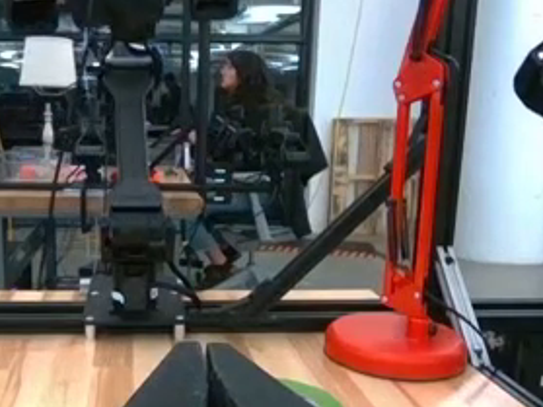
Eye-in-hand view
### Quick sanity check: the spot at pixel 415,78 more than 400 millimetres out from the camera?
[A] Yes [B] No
[A] Yes

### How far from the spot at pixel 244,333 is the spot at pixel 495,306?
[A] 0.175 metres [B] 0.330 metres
[B] 0.330 metres

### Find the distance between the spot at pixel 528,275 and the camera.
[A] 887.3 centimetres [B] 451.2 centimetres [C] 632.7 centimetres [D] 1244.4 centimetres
[B] 451.2 centimetres

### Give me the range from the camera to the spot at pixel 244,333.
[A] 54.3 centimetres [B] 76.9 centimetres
[B] 76.9 centimetres

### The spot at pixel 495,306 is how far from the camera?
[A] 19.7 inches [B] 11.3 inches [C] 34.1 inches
[C] 34.1 inches

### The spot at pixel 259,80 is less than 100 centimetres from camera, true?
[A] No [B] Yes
[A] No

